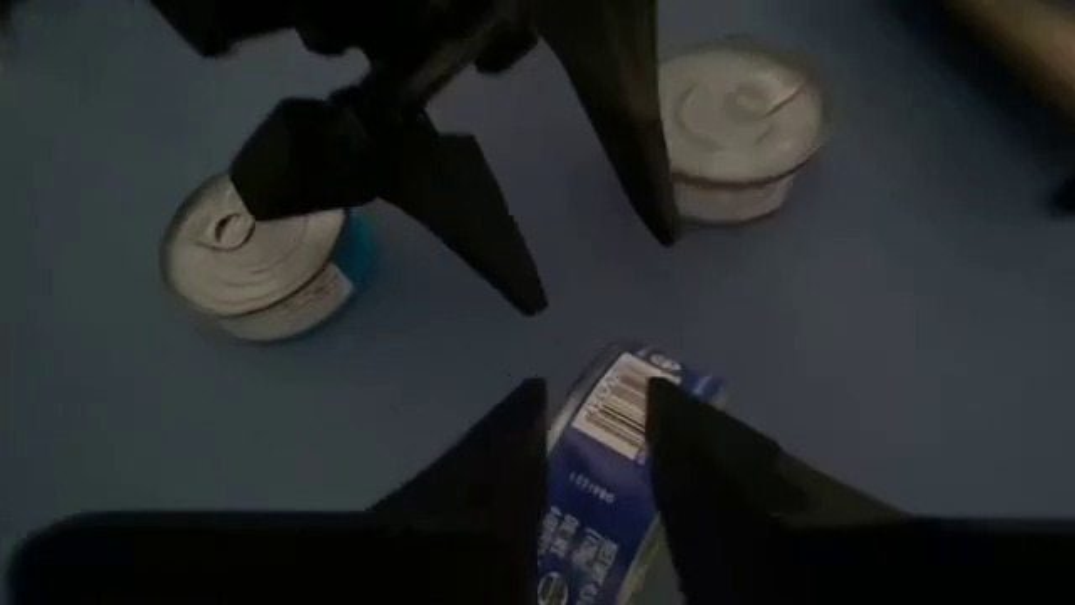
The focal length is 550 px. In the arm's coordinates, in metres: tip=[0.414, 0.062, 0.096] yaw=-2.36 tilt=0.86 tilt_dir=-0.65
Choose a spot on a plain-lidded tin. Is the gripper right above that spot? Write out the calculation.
Plain-lidded tin: at (271, 274)
Spot straight below the gripper: (600, 425)
Gap right in the image ≈ -0.135 m
Gap up in the image ≈ 0.082 m
Image right, in the arm's axes = (cos(yaw), sin(yaw)) = (cos(-2.36), sin(-2.36)) = (-0.710, -0.704)
Image up, in the arm's axes = (-sin(yaw), cos(yaw)) = (0.704, -0.710)
Move = gap right · image right + gap up · image up = -0.135 · (-0.710, -0.704) + 0.082 · (0.704, -0.710) = (0.154, 0.037) m
Target = tip + move = (0.414, 0.062) + (0.154, 0.037) = (0.568, 0.099) m
Length of the move = √(0.154² + 0.037²) = 0.158 m
Lined up (within 0.02 m)? 0.158 ≥ 0.02, so no
